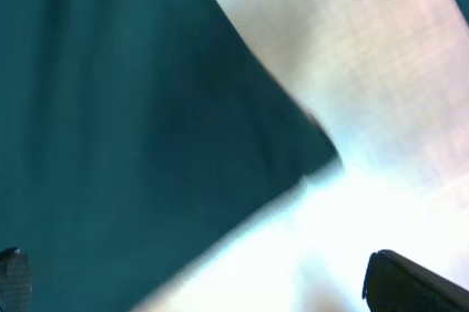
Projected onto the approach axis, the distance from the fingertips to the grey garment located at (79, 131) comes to 18.5 centimeters.
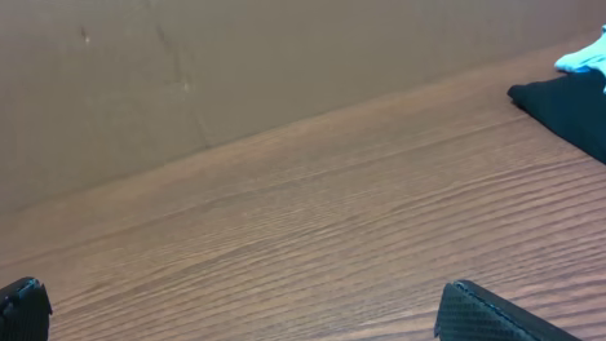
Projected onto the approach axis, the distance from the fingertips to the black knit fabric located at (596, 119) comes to 29.4 centimeters.
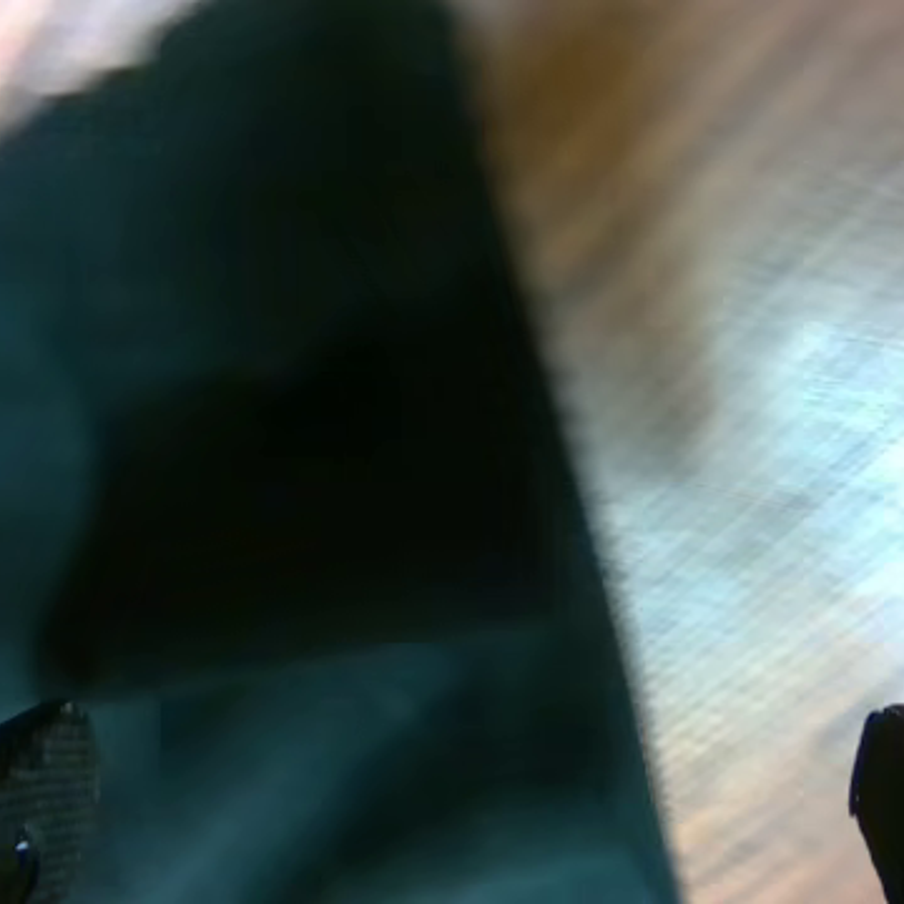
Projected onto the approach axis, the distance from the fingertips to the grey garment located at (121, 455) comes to 4.0 centimeters.
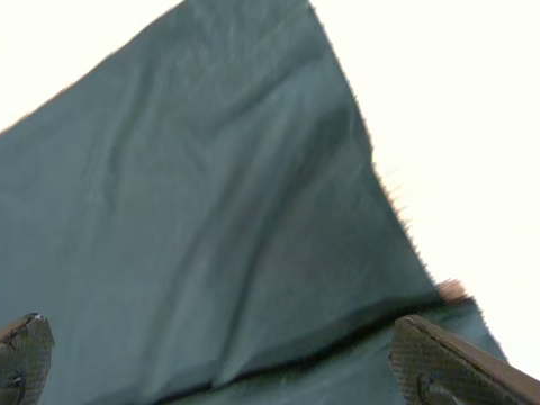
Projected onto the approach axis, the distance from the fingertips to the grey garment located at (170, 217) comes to 15.5 centimeters.
